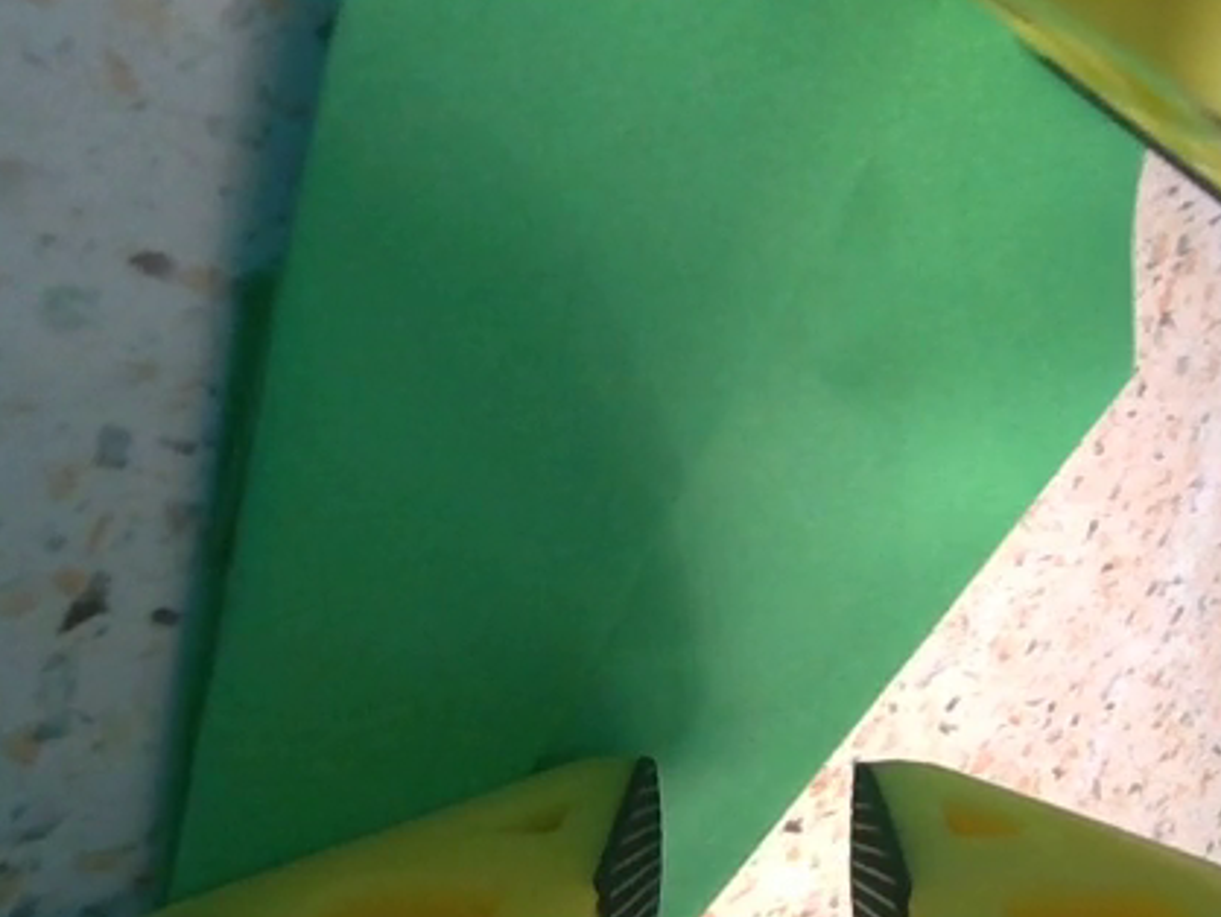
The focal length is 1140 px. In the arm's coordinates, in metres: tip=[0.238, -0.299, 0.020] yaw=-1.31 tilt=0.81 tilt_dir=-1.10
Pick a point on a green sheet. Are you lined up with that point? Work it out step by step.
Green sheet: pixel (702, 296)
Where the gripper would land if it went straight down: (672, 761)
Gap right in the picture ≈ 0.004 m
Gap up in the picture ≈ 0.041 m
Picture right, in the arm's axes = (cos(yaw), sin(yaw)) = (cos(-1.31), sin(-1.31)) = (0.258, -0.966)
Picture up, in the arm's axes = (-sin(yaw), cos(yaw)) = (0.966, 0.258)
Move = gap right × picture right + gap up × picture up = 0.004 × (0.258, -0.966) + 0.041 × (0.966, 0.258) = (0.041, 0.007) m
Goal = tip + move = (0.238, -0.299) + (0.041, 0.007) = (0.279, -0.292) m
Distance to move = √(0.041² + 0.007²) = 0.042 m
Lined up (within 0.02 m)? 0.042 ≥ 0.02, so no
